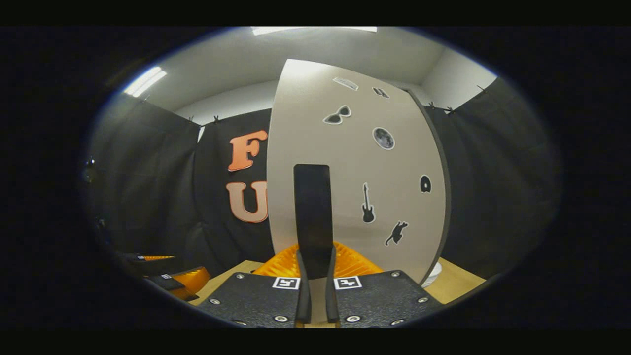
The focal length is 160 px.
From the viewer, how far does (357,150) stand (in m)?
0.195

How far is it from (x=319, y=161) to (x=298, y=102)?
0.098 meters

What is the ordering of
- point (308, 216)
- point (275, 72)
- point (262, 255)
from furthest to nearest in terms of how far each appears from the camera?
point (275, 72), point (262, 255), point (308, 216)

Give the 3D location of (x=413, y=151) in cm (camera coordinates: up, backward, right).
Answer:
(5.8, -22.5, 16.6)

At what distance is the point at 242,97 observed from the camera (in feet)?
5.138

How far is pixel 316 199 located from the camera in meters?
0.161

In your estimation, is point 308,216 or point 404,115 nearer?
point 308,216

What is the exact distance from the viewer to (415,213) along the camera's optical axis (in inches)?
8.13

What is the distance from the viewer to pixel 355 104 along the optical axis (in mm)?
209

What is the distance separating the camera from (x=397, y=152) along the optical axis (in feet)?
0.705

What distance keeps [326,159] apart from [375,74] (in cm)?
262.6

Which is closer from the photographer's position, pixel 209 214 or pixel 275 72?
pixel 209 214

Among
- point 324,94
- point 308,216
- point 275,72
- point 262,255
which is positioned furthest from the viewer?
point 275,72

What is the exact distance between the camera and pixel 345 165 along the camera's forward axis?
0.186 m

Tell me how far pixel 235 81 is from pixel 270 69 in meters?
0.523

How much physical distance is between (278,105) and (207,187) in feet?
3.285

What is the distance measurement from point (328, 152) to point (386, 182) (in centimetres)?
9.5

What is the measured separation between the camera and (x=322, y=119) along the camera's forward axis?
0.187 metres

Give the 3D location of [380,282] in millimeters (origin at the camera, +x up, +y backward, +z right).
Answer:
(-63, -64, 35)

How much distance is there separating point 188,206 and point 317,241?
100.1 cm

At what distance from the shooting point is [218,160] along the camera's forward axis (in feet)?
2.995

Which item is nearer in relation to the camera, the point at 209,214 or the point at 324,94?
the point at 324,94

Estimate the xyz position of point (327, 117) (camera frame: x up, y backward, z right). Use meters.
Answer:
(0.096, -0.190, 0.014)
